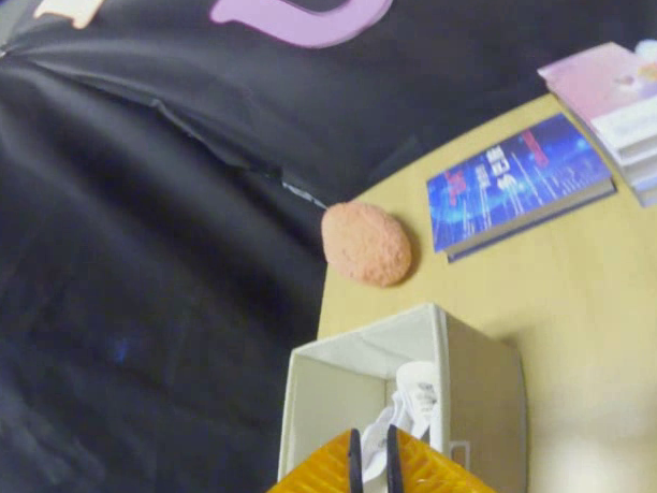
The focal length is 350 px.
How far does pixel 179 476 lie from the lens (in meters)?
0.447

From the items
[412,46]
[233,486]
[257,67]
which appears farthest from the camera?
[257,67]

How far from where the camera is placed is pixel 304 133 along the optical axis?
78.5 centimetres

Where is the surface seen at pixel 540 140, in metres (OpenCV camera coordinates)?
(0.286, -0.187, 0.412)

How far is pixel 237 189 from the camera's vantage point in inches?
31.98

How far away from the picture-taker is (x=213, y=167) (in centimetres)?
78.8

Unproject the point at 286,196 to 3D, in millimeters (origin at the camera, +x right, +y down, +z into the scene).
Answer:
(-111, -152, 904)

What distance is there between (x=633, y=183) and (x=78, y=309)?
81.4cm

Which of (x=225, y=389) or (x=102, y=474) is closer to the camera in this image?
(x=102, y=474)

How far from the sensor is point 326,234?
0.573 metres

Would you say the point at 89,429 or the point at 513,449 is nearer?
the point at 513,449

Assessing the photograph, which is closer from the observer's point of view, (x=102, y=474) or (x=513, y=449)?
(x=513, y=449)

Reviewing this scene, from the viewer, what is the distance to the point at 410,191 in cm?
65.3

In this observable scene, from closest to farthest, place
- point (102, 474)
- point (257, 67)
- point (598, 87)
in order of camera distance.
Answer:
point (598, 87) → point (102, 474) → point (257, 67)

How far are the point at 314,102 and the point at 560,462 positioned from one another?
815 mm

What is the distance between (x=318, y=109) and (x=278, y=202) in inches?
11.27

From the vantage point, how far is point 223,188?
0.788m

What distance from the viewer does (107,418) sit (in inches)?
17.14

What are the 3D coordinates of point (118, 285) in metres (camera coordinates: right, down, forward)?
(-0.384, 0.061, 0.557)

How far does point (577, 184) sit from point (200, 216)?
0.685m

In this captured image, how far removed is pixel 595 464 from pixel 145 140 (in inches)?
38.21

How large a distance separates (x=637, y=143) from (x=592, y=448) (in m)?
0.343

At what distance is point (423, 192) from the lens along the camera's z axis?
0.620 m
